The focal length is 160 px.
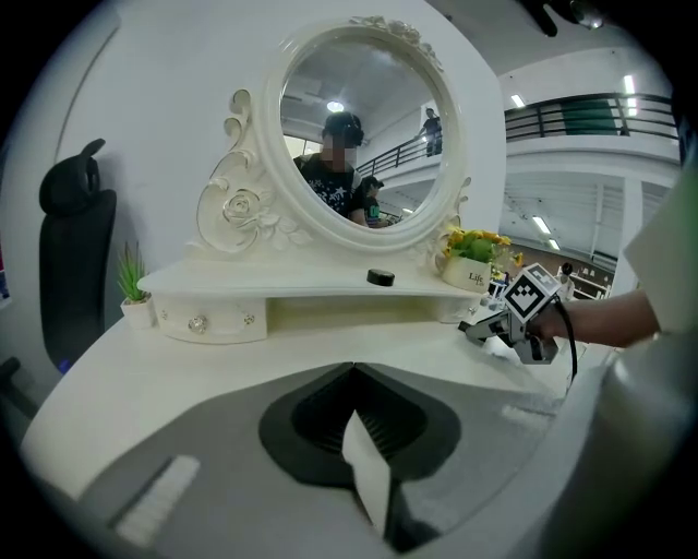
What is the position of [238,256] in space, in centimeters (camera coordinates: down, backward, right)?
(-4.7, -26.5, -20.5)

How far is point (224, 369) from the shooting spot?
0.156 m

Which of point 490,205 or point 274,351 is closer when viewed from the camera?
point 274,351

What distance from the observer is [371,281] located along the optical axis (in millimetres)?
284

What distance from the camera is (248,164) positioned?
218 mm

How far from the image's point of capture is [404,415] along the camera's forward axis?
6.2 centimetres

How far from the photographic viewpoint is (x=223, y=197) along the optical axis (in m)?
0.224

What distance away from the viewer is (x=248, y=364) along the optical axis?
6.89 inches

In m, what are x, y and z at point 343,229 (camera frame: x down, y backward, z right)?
(-0.101, -0.310, -0.014)

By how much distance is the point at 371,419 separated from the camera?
3.28 inches

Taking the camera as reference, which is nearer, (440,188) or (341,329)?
(341,329)

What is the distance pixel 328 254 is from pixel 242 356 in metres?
0.234

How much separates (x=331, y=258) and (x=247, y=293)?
0.617 ft

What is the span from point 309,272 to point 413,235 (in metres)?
0.260

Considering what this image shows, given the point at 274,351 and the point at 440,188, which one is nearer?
the point at 274,351

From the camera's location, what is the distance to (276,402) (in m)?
0.057

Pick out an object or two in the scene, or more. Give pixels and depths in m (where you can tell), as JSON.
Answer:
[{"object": "oval mirror", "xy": [364, 135]}, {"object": "small green plant", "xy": [132, 287]}, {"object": "round black case", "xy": [378, 277], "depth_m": 0.278}]

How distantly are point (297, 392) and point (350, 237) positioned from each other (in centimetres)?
29.3
